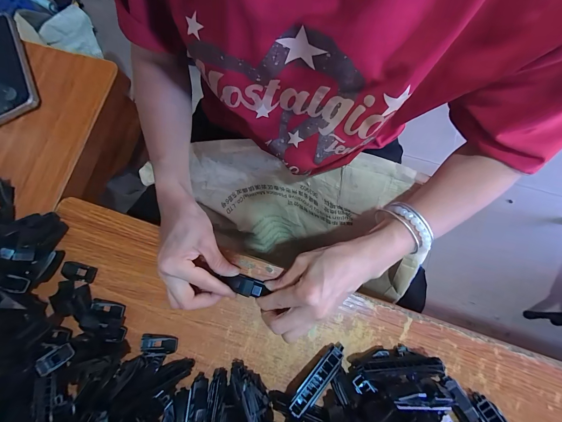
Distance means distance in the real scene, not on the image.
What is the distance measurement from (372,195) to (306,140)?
0.12m

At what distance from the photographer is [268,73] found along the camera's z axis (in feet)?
0.77

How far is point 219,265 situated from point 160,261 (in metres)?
0.06

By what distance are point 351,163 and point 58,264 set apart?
15.72 inches

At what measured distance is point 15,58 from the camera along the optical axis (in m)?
0.58

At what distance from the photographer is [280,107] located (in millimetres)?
285

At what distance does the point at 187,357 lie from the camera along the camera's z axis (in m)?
0.29

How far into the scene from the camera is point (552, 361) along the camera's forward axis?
0.27 m

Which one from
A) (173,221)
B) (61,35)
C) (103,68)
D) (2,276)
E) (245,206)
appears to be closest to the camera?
(173,221)

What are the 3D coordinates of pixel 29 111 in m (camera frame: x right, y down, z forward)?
(-0.359, -0.142, 0.364)

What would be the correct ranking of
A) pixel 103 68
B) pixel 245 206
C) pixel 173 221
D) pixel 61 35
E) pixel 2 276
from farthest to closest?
1. pixel 61 35
2. pixel 245 206
3. pixel 103 68
4. pixel 2 276
5. pixel 173 221

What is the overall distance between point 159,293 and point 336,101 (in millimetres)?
299

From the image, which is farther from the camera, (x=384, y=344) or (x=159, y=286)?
(x=159, y=286)

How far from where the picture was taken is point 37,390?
0.28m

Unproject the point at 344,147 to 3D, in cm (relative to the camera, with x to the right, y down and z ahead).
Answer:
(7.1, -7.1, 28.7)

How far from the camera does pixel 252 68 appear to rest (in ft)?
0.76

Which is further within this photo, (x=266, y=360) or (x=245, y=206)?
(x=245, y=206)

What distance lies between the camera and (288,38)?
0.20m

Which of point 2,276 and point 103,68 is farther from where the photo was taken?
point 103,68

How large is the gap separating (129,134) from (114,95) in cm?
8.2

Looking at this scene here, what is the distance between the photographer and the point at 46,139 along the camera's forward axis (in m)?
0.36

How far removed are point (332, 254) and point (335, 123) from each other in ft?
0.46

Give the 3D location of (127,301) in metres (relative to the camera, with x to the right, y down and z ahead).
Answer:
(-0.186, 0.110, 0.309)
